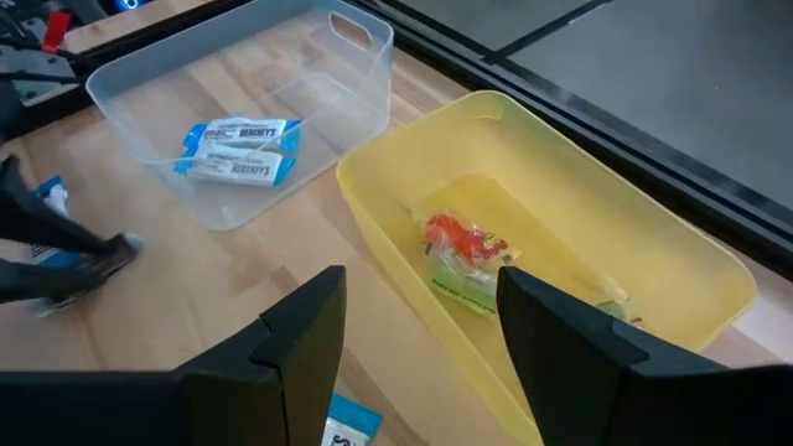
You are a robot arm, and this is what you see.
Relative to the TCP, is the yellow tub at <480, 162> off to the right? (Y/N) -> Y
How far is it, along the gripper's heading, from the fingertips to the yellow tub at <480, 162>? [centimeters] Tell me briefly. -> Approx. 20.2 centimeters.
